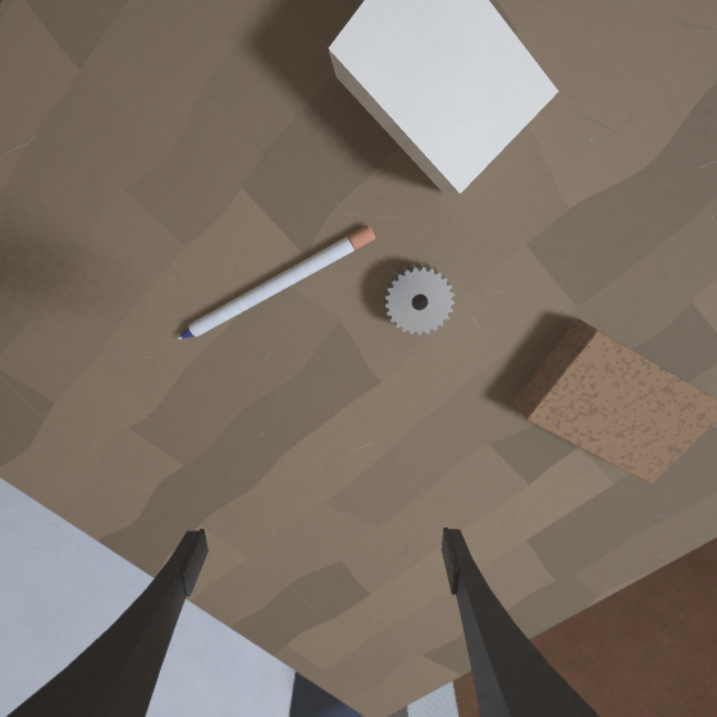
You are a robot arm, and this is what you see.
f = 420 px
Q1. You're looking through the wrist camera. How would you move to aim straight at the pen at <281, 282>? Report lengths in inches. Return JSON. Positive means left and up.
A1. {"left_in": 1.5, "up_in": 1.5}

Q2. distance from fingertips to the block at <441, 81>? Report lengths in inches. Return JSON.
A2. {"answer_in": 7.6}

Q3. Before approaching the gear at <424, 309>, how far must I move horizontally and vertically to be lined up? Report lengths in inches. Return JSON. Count left and up as positive.
A3. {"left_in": -2.0, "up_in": 0.9}

Q4. how far ahead of the gripper tips is the pen at <281, 282> along its axis
Report lengths in inches. Return JSON.
A4. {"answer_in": 6.7}

Q5. how far is the box at <616, 403> off the gripper centerline, left or right? Report lengths in inches. Return JSON. Use signs: + is left.
A5. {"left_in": -7.0}

Q6. Is the spot at <86, 475> rightward of where the gripper currently is? Return JSON.
A6. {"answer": false}

